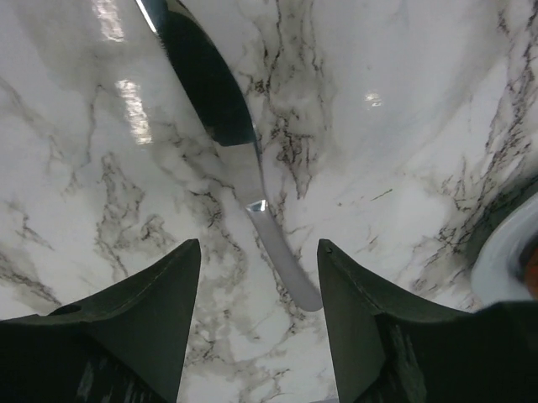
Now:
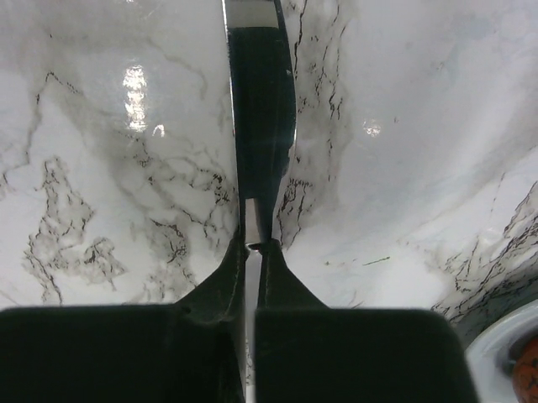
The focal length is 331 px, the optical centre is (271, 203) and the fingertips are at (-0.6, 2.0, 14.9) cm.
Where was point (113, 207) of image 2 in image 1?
[158, 186]
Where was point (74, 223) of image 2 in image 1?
[130, 206]
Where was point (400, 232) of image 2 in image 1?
[395, 164]
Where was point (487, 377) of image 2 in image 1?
[504, 284]
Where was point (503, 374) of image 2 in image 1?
[517, 281]
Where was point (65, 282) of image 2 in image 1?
[129, 260]
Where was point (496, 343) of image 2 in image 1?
[501, 250]
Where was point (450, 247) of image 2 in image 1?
[442, 170]
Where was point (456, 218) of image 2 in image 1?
[440, 143]
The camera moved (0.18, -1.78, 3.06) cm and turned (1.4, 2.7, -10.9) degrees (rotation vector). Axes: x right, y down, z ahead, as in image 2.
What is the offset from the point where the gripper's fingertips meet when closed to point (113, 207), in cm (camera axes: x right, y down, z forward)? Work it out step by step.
Match in image 1: (158, 186)
Lens distortion: small
Without the rotation = (158, 186) rotated by (-1.4, -2.7, 10.9) degrees = (145, 171)
Disparity in y = 171 - 207 = -36 px
Pixels from centre = 171 - 203 = -32 px
Depth = (focal length * move down - pixels from centre * move ahead) / disparity = (331 * (-1.78) - (-32) * 3.06) / (-36) = (-589.18 - (-97.92)) / (-36) = -491.26 / (-36) = 13.6 cm
Right of the camera = (x - centre x) * depth / focal length = (113 - 271) * 13.6 / 331 = -6.5 cm
Down from the camera = (y - centre y) * depth / focal length = (207 - 203) * 13.6 / 331 = 0.2 cm
Offset = (right, down, depth) - fingertips = (-6.5, 0.2, 13.6) - (-0.6, 2.0, 14.9) = (-5.9, -1.8, -1.3) cm
Would the fingertips close on that exact spot? no
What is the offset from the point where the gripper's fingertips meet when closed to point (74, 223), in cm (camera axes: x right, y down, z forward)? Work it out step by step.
Match in image 1: (130, 206)
Lens distortion: small
Without the rotation = (130, 206) rotated by (-1.4, -2.7, 10.9) degrees = (113, 185)
Disparity in x = 113 - 74 = 39 px
Pixels from centre = 113 - 271 = -158 px
Depth = (focal length * move right - pixels from centre * move ahead) / disparity = (331 * 0.18 - (-158) * 3.06) / 39 = (59.58 - (-483.48)) / 39 = 543.06 / 39 = 13.9 cm
Right of the camera = (x - centre x) * depth / focal length = (74 - 271) * 13.9 / 331 = -8.3 cm
Down from the camera = (y - centre y) * depth / focal length = (223 - 203) * 13.9 / 331 = 0.8 cm
Offset = (right, down, depth) - fingertips = (-8.3, 0.8, 13.9) - (-0.6, 2.0, 14.9) = (-7.7, -1.2, -1.0) cm
Would the fingertips close on that exact spot? no
